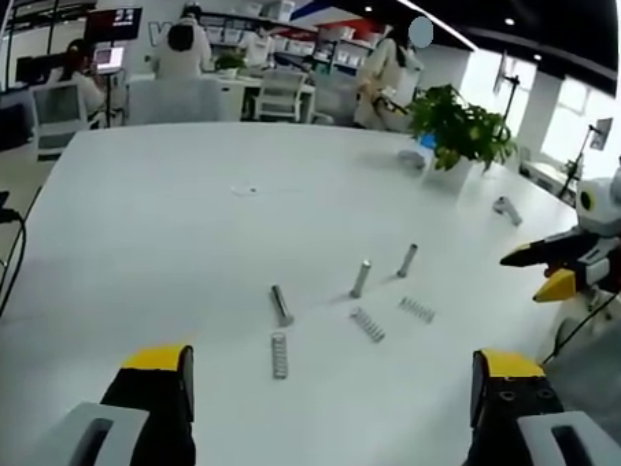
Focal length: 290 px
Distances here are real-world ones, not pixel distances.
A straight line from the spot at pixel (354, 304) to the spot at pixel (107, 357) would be 31.2 cm long.
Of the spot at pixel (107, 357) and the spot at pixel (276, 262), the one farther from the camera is the spot at pixel (276, 262).
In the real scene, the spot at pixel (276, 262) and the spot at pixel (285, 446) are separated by 26.2 cm, point to point.
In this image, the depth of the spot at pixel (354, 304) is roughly 37.5 cm.
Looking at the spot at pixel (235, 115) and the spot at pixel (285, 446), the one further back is the spot at pixel (235, 115).
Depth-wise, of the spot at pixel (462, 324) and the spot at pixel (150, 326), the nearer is the spot at pixel (150, 326).
